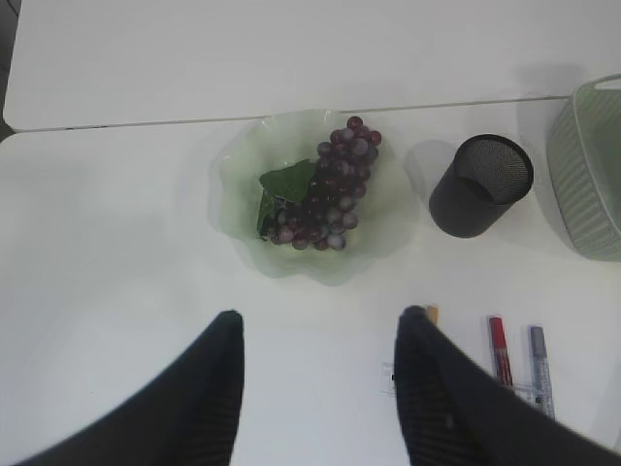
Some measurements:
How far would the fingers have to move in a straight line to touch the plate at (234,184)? 43.9 centimetres.
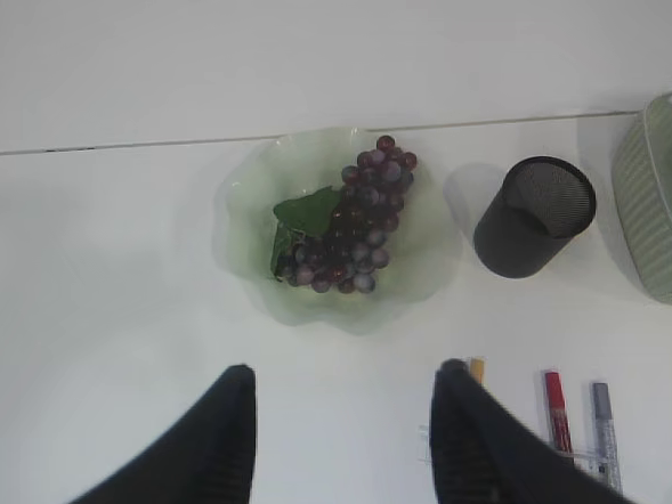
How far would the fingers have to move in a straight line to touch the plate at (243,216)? 44.0 centimetres.
